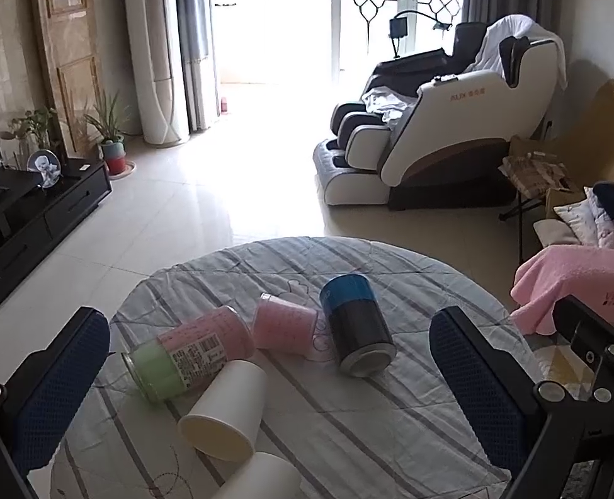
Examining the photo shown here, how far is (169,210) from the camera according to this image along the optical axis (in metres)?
1.934

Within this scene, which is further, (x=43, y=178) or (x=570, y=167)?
(x=570, y=167)

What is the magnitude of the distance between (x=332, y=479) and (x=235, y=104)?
11.118 feet

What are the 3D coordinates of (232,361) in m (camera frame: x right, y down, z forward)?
(-0.072, 0.114, 0.376)

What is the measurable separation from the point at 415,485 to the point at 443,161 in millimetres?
1697

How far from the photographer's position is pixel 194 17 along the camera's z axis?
2300 millimetres

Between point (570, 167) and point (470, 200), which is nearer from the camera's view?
point (570, 167)

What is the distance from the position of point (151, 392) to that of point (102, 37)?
8.408 ft

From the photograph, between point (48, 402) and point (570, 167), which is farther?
point (570, 167)

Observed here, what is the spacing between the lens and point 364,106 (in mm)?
2042

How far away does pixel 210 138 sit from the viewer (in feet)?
8.819

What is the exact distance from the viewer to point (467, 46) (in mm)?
1943

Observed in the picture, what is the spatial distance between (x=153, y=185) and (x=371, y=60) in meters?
1.772

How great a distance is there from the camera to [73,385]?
0.085 meters

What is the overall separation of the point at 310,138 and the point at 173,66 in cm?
110.3

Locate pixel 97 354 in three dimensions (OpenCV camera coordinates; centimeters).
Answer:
(-5.9, 3.2, 9.8)

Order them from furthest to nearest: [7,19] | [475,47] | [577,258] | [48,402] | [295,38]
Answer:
[295,38], [475,47], [7,19], [577,258], [48,402]

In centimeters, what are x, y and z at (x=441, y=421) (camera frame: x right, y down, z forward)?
(14.6, 18.6, 37.0)

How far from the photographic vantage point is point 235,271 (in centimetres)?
54.7

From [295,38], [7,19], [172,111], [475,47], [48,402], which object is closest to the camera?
[48,402]

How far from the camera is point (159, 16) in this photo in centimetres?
206.4

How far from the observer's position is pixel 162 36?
2.152 metres

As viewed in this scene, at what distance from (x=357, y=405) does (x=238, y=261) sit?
10.97 inches
